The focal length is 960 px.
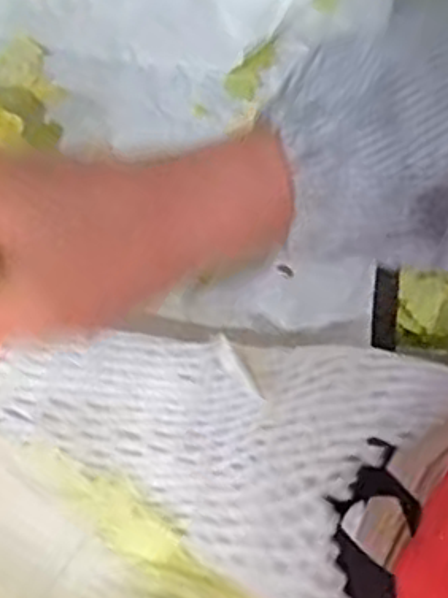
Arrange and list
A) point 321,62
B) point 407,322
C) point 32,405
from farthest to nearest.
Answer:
point 407,322
point 32,405
point 321,62

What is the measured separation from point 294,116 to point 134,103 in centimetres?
24.8

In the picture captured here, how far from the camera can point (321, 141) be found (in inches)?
12.44

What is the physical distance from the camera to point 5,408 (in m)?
0.432

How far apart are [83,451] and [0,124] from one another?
17.1 centimetres

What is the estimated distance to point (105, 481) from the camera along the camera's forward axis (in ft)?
1.451

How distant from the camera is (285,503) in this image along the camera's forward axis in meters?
0.350

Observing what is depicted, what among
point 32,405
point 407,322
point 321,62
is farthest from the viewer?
point 407,322

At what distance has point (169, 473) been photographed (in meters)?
0.441

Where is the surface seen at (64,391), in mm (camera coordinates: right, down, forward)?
(-72, 41, 440)

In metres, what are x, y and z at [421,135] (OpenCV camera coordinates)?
(0.065, -0.054, 0.312)

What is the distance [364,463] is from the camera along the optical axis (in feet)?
1.093

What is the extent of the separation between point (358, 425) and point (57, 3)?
350 mm

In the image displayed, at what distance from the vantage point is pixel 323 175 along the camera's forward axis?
0.316 meters

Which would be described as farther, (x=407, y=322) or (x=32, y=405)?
(x=407, y=322)

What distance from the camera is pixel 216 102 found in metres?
0.554

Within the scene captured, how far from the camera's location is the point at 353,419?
1.126 ft

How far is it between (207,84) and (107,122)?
0.205ft

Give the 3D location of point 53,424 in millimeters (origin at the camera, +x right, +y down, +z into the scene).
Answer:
(-76, 56, 439)

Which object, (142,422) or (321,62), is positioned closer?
(321,62)

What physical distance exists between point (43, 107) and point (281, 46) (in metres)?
0.144

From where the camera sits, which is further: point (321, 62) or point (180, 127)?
point (180, 127)

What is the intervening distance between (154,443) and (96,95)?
0.713 feet
